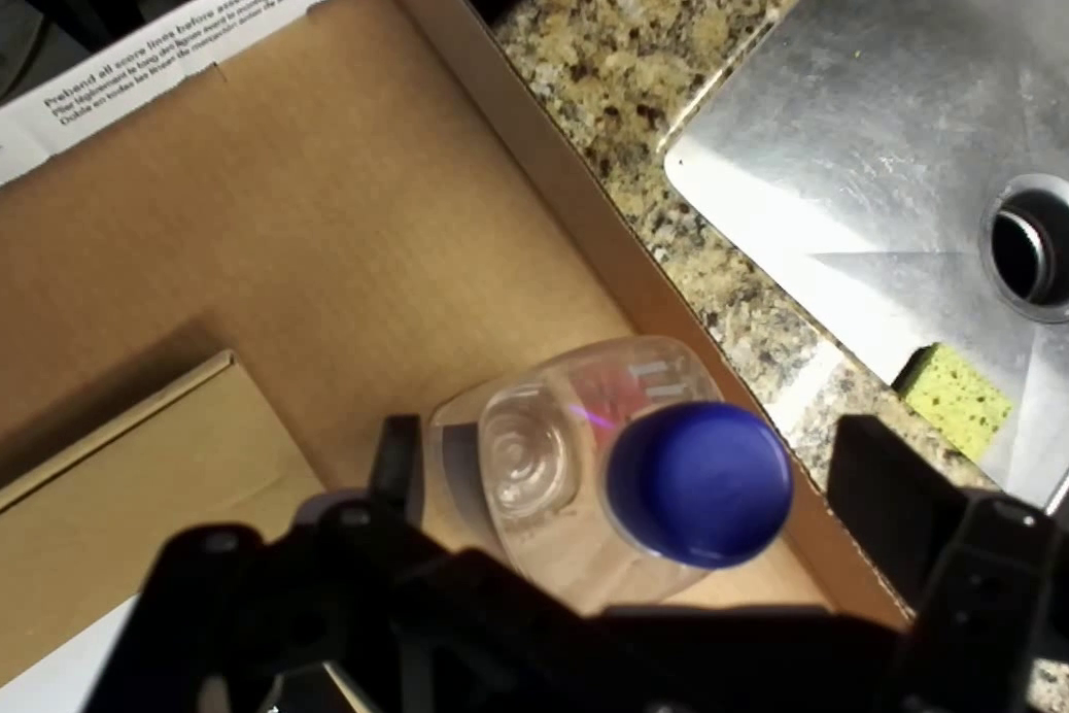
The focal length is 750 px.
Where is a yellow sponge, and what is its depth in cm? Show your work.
Location: (954, 402)
Endpoints: (909, 359), (995, 435)
Span in pixels = √((995 - 909)² + (435 - 359)²) = 115 px
True span ≈ 7.5 cm
Depth = focal length × true span / span in pixels = 750 × 7.5 / 115 = 48.9 cm
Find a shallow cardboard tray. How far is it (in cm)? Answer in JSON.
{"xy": [322, 184], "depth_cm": 30.7}
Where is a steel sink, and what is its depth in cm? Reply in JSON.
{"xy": [856, 196], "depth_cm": 53.6}
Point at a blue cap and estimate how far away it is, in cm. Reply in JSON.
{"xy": [701, 485], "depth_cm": 13.3}
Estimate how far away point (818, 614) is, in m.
0.099
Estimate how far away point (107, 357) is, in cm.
28.5
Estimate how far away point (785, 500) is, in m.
0.135
